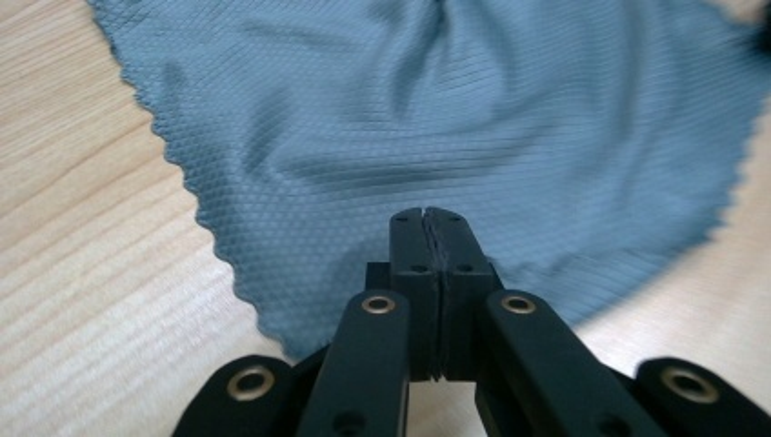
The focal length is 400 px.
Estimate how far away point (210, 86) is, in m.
0.147
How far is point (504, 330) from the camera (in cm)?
6.3
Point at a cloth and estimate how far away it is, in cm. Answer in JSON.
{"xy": [548, 117], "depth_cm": 14.7}
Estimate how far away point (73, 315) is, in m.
0.109
